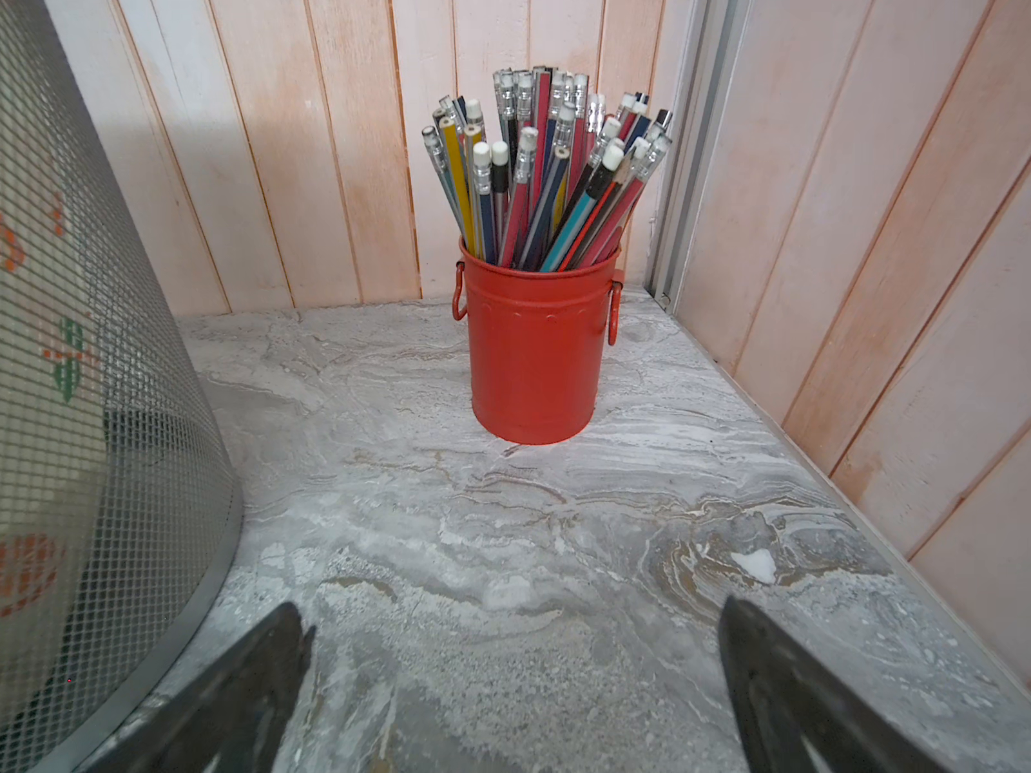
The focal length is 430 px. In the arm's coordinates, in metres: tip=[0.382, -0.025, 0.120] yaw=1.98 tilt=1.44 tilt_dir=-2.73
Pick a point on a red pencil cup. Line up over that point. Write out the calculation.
Red pencil cup: at (533, 355)
Where the gripper would land: below the image
Offset right in the image ≈ 0.006 m
Offset up in the image ≈ 0.170 m
Image right, in the arm's axes = (cos(yaw), sin(yaw)) = (cos(1.98), sin(1.98)) = (-0.398, 0.917)
Image up, in the arm's axes = (-sin(yaw), cos(yaw)) = (-0.917, -0.398)
Move = offset right × image right + offset up × image up = 0.006 × (-0.398, 0.917) + 0.170 × (-0.917, -0.398) = (-0.158, -0.062) m
New position = tip + move = (0.382, -0.025) + (-0.158, -0.062) = (0.224, -0.087) m
Distance to move = √((-0.158)² + (-0.062)²) = 0.170 m
Lined up before the move (within 0.02 m)? 0.170 ≥ 0.02, so no
